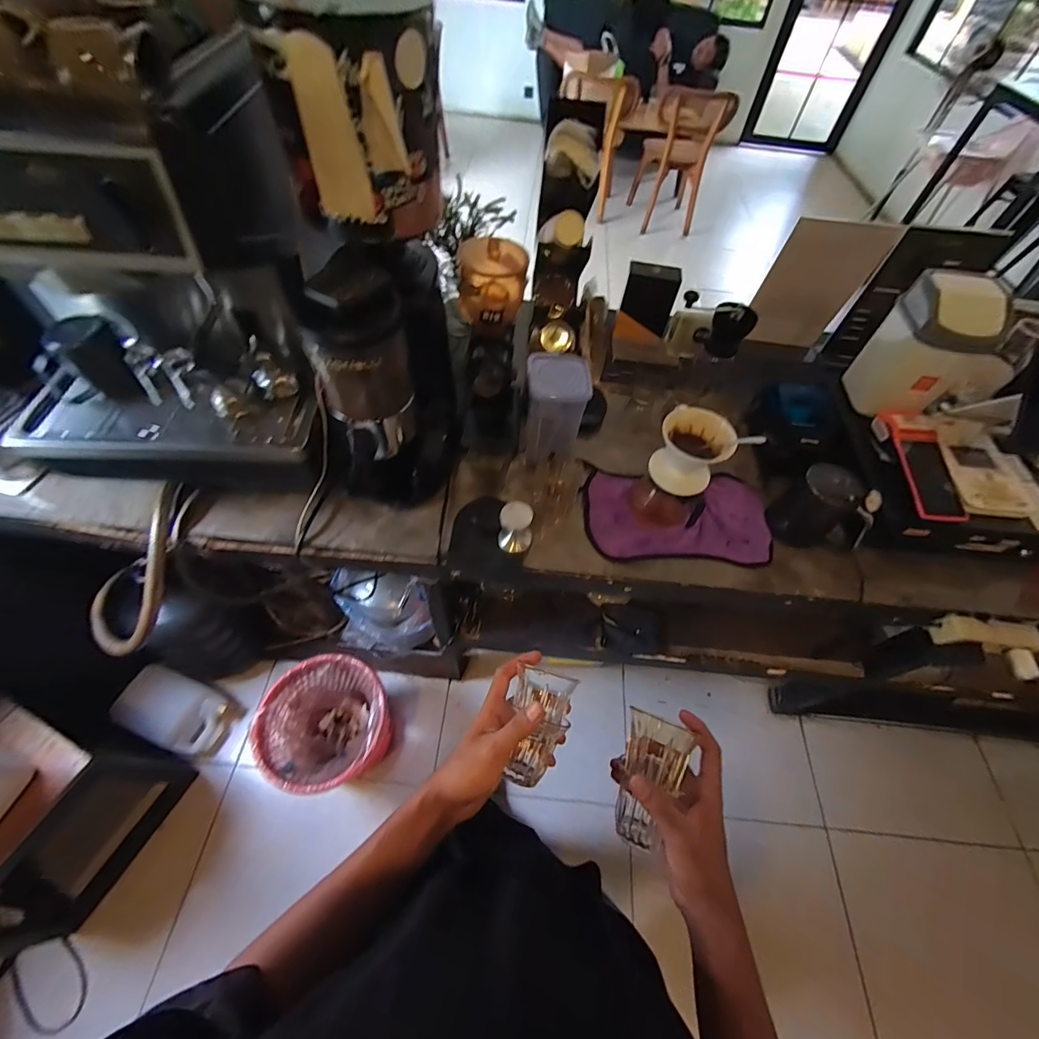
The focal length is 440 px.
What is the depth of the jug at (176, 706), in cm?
138.4
